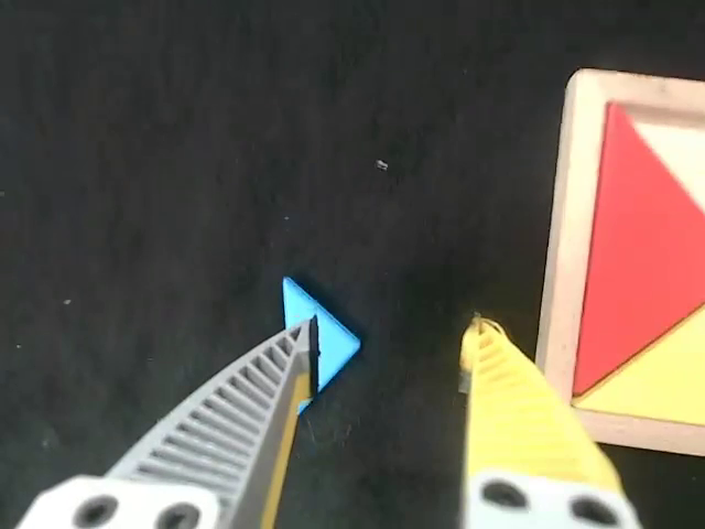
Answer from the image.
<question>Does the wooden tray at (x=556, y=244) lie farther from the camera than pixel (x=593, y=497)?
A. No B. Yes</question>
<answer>B</answer>
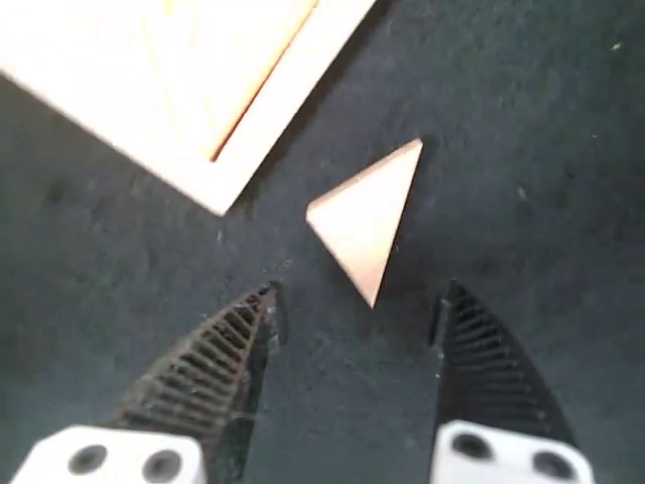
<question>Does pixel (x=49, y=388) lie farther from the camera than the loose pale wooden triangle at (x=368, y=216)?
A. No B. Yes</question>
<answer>B</answer>
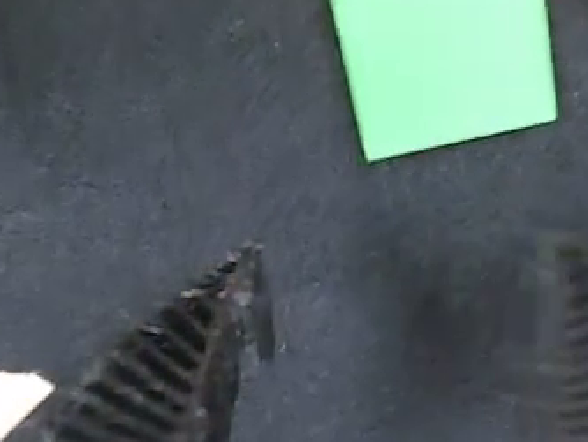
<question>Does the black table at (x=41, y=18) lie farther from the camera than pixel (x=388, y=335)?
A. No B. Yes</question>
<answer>A</answer>
